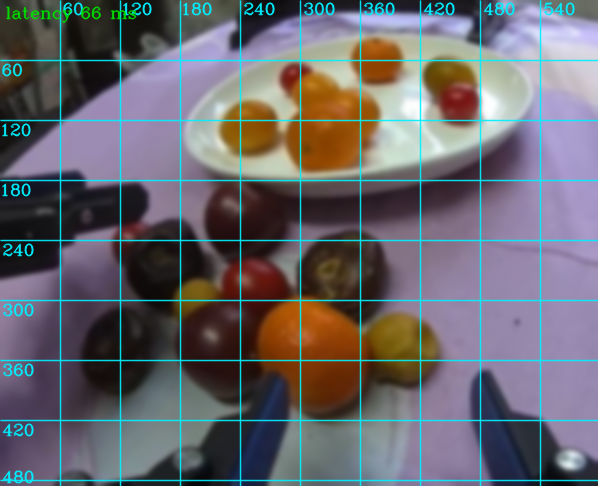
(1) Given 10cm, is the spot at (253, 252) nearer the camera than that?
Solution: nope
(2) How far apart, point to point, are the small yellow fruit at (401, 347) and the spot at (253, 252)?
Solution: 10.1cm
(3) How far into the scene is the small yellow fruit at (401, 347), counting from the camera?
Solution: 14.3cm
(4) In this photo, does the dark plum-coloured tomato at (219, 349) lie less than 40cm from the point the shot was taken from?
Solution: yep
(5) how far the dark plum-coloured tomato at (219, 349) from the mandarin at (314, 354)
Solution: 3.8cm
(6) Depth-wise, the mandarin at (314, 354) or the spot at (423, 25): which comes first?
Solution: the mandarin at (314, 354)
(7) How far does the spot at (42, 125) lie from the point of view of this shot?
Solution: 174.0cm
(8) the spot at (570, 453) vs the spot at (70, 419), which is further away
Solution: the spot at (70, 419)
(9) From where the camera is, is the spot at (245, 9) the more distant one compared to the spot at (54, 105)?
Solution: nope
